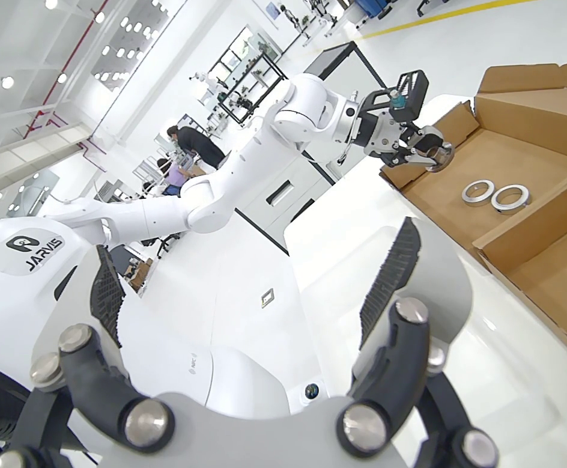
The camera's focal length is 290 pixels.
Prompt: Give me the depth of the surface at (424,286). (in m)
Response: I'd estimate 0.082 meters.

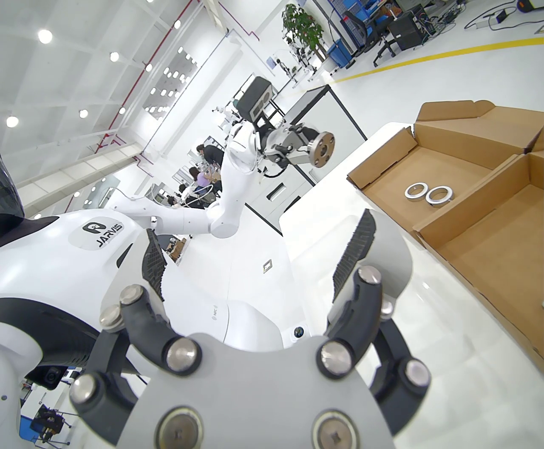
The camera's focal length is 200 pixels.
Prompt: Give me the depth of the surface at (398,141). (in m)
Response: I'd estimate 0.570 meters.

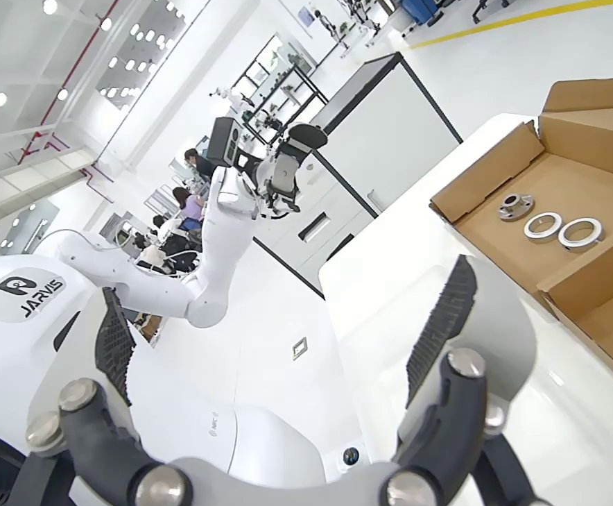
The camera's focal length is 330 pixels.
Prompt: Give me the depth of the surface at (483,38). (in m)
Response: I'd estimate 3.162 meters.

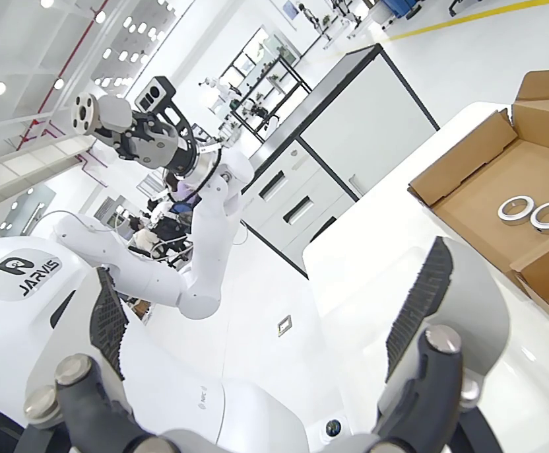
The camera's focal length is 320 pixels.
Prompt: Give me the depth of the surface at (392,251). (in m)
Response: I'd estimate 0.651 meters.

